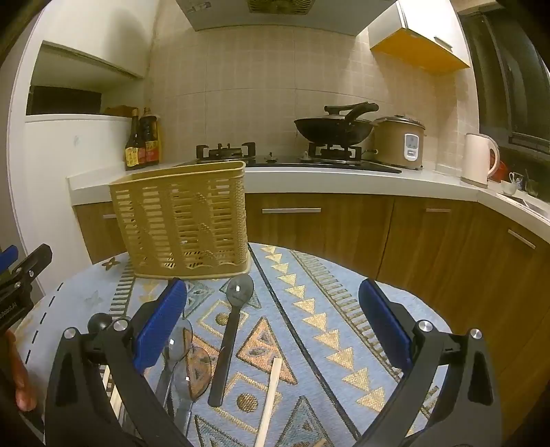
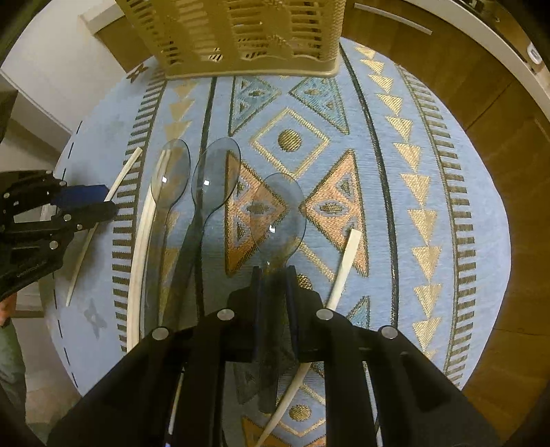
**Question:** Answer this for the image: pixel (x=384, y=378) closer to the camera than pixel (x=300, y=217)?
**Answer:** yes

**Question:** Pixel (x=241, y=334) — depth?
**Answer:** 6.8 cm

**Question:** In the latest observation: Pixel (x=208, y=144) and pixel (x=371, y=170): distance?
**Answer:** 12.5 cm

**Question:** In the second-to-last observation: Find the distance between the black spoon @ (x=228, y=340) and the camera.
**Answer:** 18.7 cm

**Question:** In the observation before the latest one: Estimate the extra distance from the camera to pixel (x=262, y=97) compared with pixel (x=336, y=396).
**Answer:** 78.6 cm

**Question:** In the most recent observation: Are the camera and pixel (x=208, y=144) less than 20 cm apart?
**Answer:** yes

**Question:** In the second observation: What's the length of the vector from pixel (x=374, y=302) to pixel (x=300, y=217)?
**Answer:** 7.6 cm

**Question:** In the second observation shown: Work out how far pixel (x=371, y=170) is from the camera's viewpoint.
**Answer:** 13.7 cm

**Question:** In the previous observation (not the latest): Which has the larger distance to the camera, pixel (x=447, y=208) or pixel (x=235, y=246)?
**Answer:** pixel (x=447, y=208)

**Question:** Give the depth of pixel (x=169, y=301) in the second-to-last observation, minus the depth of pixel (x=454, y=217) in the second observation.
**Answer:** -3.9 cm

